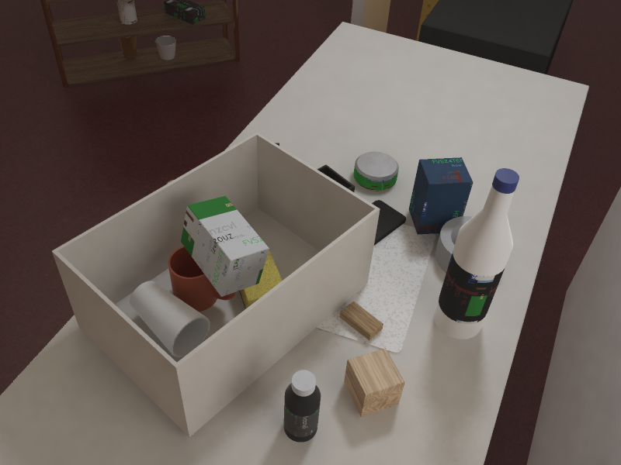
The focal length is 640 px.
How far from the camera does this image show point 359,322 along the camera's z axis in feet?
3.243

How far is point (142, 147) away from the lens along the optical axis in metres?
2.391

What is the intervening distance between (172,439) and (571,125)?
3.508ft

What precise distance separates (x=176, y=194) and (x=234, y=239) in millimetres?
140

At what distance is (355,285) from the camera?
1.032 metres

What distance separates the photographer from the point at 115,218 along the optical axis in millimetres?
909

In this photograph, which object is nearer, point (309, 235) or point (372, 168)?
point (309, 235)

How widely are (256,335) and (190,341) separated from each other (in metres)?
0.153

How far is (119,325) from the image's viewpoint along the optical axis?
0.816m

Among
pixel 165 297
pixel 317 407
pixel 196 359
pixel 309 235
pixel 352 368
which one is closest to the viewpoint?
pixel 196 359

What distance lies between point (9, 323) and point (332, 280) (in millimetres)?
1249

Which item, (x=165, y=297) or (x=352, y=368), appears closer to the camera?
(x=352, y=368)

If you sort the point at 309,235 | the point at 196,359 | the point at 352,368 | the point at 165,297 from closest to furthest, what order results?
the point at 196,359 < the point at 352,368 < the point at 165,297 < the point at 309,235

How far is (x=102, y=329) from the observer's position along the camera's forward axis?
0.886m

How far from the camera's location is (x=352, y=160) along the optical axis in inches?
50.92

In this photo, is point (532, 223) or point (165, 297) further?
point (532, 223)

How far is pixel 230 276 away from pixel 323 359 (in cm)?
19.3

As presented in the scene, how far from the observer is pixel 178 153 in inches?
93.63

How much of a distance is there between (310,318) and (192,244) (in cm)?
20.7

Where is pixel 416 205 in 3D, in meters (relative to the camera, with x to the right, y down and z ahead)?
(0.189, -0.048, 1.144)

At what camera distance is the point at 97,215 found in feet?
6.995

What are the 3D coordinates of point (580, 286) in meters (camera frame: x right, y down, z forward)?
(0.738, 0.148, 1.757)

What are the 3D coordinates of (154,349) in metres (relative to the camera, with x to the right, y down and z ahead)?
(-0.186, 0.140, 0.765)
